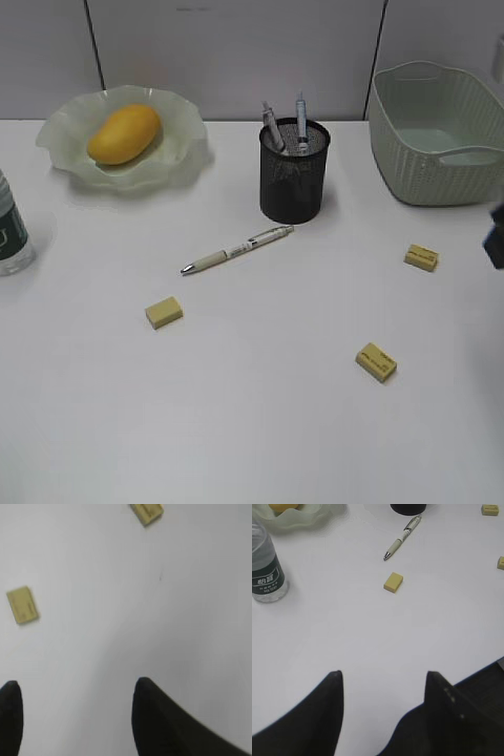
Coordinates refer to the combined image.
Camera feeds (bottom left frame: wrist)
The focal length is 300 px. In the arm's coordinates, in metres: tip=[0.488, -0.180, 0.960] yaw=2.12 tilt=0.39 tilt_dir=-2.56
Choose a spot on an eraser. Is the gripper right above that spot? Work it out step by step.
Eraser: at (23, 605)
Going straight down, the gripper lands at: (78, 659)
Gap right in the picture ~ -0.051 m
Gap up in the picture ~ 0.052 m
Picture right, in the arm's axes = (cos(yaw), sin(yaw)) = (cos(2.12), sin(2.12)) = (-0.522, 0.853)
Picture up, in the arm's axes = (-sin(yaw), cos(yaw)) = (-0.853, -0.522)
Move = gap right * picture right + gap up * picture up = -0.051 * (-0.522, 0.853) + 0.052 * (-0.853, -0.522) = (-0.018, -0.071) m
New position = tip + move = (0.488, -0.180) + (-0.018, -0.071) = (0.470, -0.251) m
Length of the move = sqrt((-0.018)**2 + (-0.071)**2) = 0.073 m
Lined up (within 0.02 m)? 0.073 >= 0.02, so no
